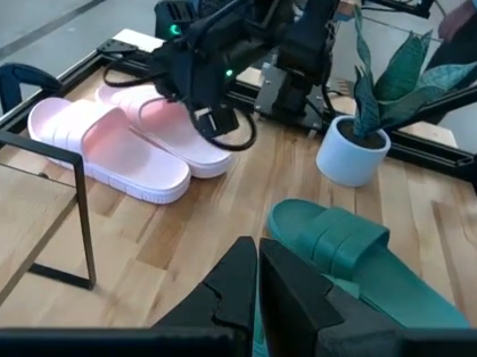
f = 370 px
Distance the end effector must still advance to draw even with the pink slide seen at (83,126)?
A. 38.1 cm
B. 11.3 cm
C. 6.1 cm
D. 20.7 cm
A

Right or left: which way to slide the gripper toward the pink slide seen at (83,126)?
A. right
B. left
B

